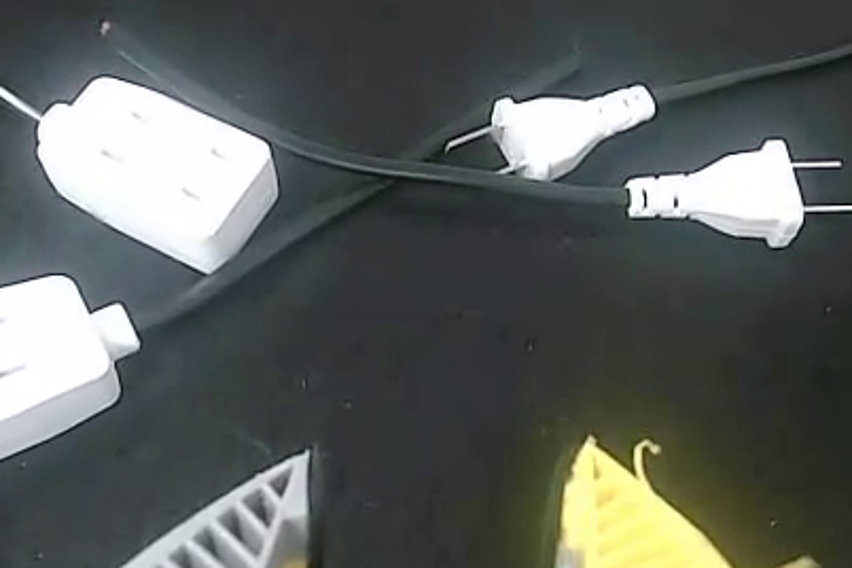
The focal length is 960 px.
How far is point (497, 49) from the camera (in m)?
0.255
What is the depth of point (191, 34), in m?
0.257
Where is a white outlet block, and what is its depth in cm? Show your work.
Location: (157, 166)
Edges: (39, 114), (261, 220)
Apparent size = √((261 − 39)² + (220 − 114)²) = 246 px
True size ≈ 5.7 cm
Distance from the camera = focal length × true size ÷ apparent size = 960 × 5.7 ÷ 246 = 22.2 cm
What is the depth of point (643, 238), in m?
0.229
